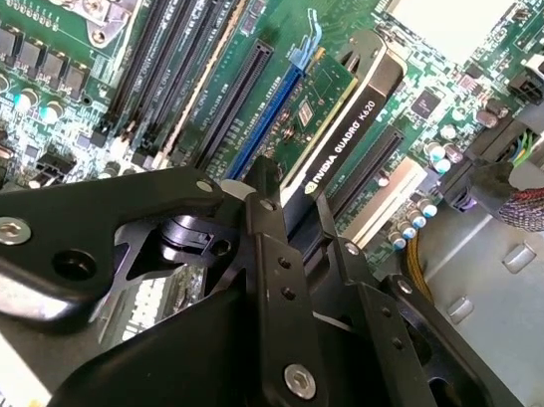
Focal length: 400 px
1. From where the camera stands, is the point at 302,315 or the gpu located at 345,115 closer? Reply in plain English.
Of the point at 302,315 and the gpu located at 345,115, the camera is closer to the point at 302,315.
2. Let me know the depth of the point at 240,38. In inches, please. Reply in plain English.
In camera coordinates, the point at 240,38 has a depth of 7.2 inches.
3. If I'm looking through this camera, how far away is the point at 231,314 in inches? Reply in plain English.
The point at 231,314 lies at roughly 3.1 inches from the camera.
4. How far does the point at 79,227 sit from the gpu located at 345,115 in inches? Reply in plain English.
The distance from the gpu located at 345,115 to the point at 79,227 is 3.6 inches.
5. Where along the depth axis is the point at 145,97, counting from the camera in inches? Reply in plain English.
Relative to the camera, the point at 145,97 sits at a depth of 7.6 inches.
6. I'd like to know the distance between the point at 145,97 and the point at 135,303. In inches, please. Reply in plain English.
Taking depth into account, the point at 145,97 and the point at 135,303 are 4.0 inches apart.
7. So how far is the point at 74,132 from the point at 240,38 in inches? Reply in plain English.
Straight-line distance, the point at 74,132 to the point at 240,38: 3.8 inches.
